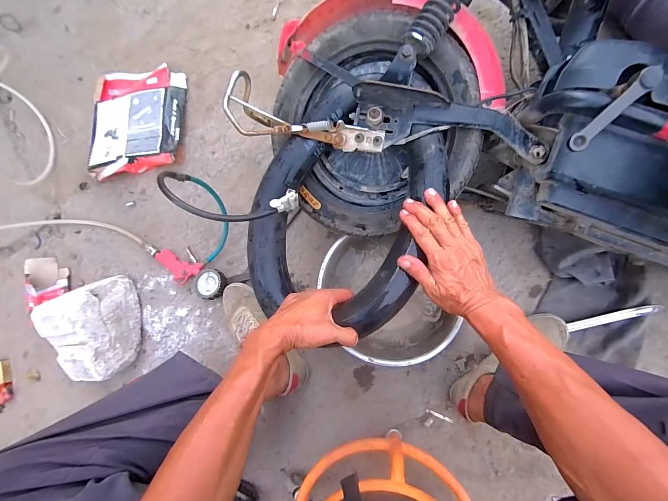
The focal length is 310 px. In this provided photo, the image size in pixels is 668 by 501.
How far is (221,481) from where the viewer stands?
0.999 feet

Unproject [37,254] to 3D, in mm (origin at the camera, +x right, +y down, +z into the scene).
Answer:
(-827, 12, 851)

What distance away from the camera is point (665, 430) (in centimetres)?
31.6

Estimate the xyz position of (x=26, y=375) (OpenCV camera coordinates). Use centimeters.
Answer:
(-81.1, 33.1, 80.3)

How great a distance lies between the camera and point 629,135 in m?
0.40

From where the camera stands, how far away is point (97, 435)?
1.164 feet

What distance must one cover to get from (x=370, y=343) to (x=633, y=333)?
0.52 m

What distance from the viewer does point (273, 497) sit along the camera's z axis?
0.66 m

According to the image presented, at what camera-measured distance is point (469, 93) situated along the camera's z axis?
1.570 feet

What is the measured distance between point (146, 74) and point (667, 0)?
3.811 ft

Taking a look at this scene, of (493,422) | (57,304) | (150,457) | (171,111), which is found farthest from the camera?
(171,111)

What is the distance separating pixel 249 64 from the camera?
784mm

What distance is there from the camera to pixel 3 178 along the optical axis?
0.81 m

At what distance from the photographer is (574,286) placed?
24.54 inches

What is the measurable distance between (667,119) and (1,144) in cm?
140.7

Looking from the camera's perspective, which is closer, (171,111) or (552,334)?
(552,334)

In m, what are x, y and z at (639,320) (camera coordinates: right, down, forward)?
(0.599, 0.138, 0.598)

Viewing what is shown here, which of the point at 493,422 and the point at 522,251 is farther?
the point at 522,251

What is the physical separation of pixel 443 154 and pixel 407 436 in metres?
0.58

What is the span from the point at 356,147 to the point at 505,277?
0.42 m

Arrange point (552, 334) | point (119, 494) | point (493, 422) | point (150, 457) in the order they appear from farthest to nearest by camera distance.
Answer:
point (552, 334), point (493, 422), point (150, 457), point (119, 494)

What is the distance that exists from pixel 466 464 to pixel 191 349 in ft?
2.19
